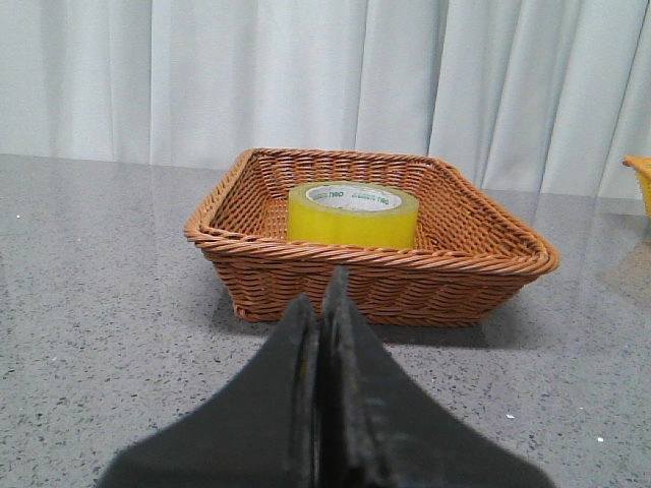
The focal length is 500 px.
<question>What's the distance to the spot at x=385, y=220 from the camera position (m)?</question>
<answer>Around 0.38 metres</answer>
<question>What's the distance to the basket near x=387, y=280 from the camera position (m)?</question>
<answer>Around 0.31 metres</answer>
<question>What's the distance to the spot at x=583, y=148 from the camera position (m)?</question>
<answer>Around 0.79 metres</answer>
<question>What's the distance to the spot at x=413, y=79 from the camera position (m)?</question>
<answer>Around 0.75 metres</answer>
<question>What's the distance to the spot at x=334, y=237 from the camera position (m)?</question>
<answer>Around 0.38 metres</answer>
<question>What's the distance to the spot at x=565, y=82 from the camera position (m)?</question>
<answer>Around 0.77 metres</answer>
